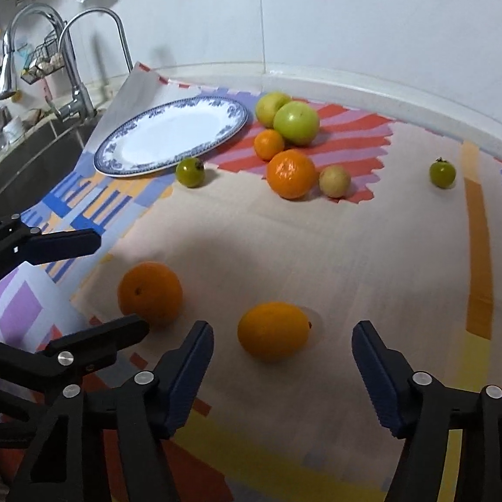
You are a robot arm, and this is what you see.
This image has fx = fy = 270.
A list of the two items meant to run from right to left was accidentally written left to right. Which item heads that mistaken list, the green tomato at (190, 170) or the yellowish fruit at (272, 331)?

The green tomato

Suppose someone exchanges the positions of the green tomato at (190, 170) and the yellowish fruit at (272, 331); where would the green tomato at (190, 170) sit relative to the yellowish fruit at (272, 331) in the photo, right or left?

Right

